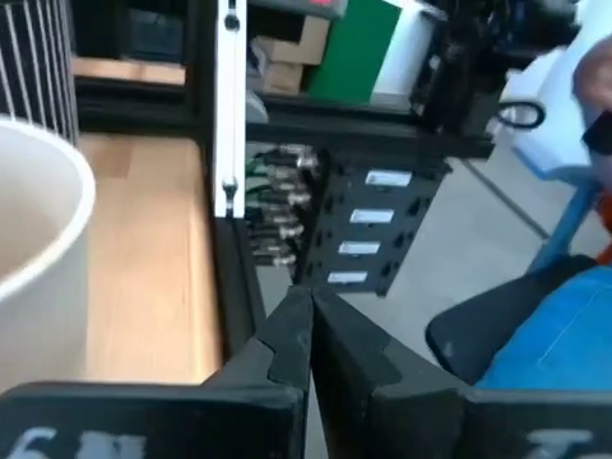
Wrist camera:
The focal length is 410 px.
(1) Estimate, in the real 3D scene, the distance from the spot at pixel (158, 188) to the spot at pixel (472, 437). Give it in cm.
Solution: Around 27.1 centimeters
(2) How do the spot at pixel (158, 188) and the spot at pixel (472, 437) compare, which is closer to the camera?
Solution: The spot at pixel (472, 437)
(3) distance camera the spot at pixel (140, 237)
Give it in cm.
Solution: Around 23.3 centimeters
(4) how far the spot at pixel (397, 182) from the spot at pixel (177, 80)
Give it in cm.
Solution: Around 24.0 centimeters
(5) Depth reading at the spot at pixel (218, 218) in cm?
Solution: Around 26.0 centimeters
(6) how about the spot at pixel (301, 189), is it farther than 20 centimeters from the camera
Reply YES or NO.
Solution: YES
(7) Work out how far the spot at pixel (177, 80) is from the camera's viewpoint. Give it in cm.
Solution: Around 40.5 centimeters
